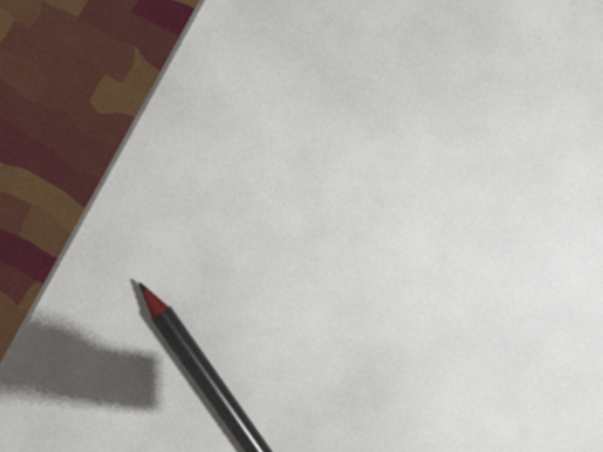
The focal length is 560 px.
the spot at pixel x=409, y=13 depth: 8.1 inches
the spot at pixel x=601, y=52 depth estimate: 8.6 inches
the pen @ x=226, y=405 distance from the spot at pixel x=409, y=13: 6.0 inches
